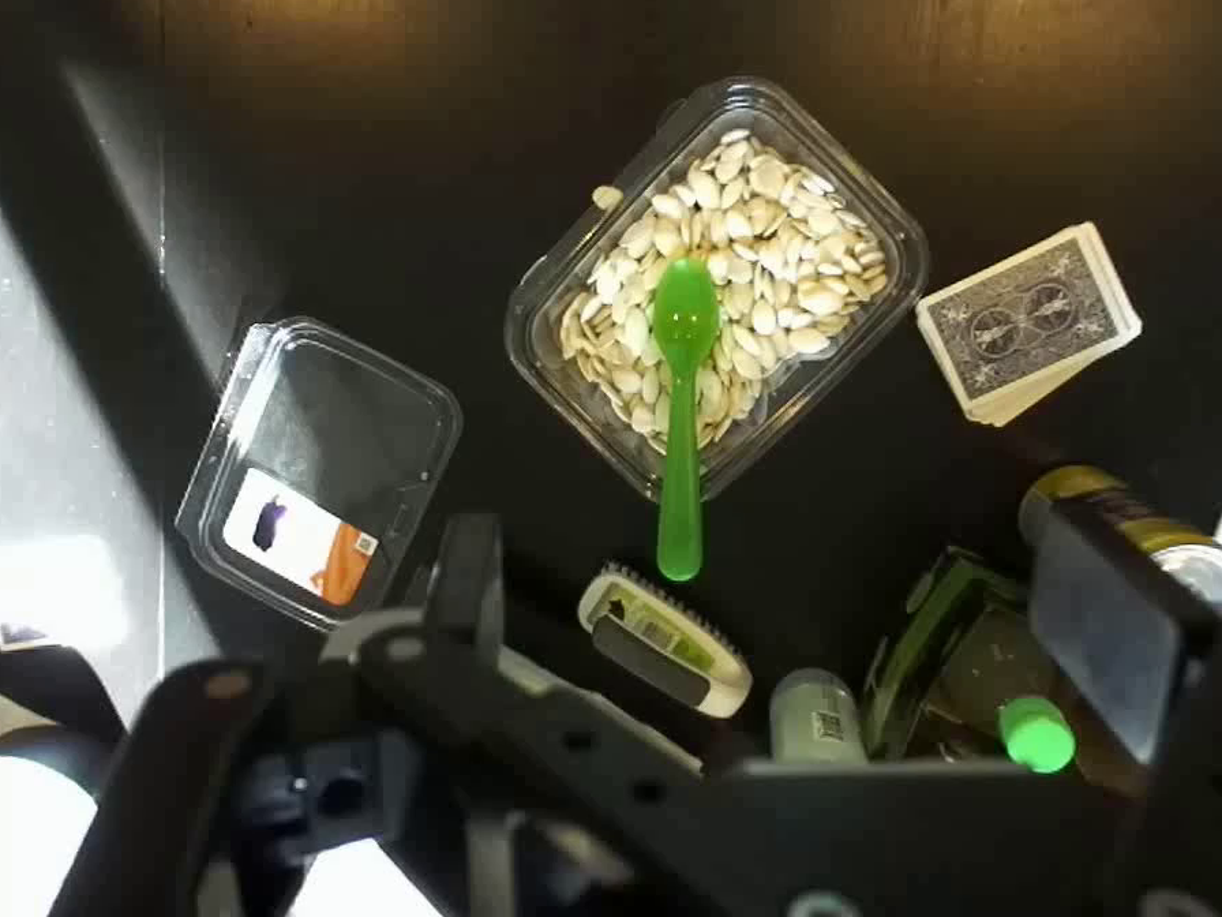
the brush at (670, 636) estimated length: 10 cm
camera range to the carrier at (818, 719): 51 cm
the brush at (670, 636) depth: 55 cm
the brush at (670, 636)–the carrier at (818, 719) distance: 9 cm
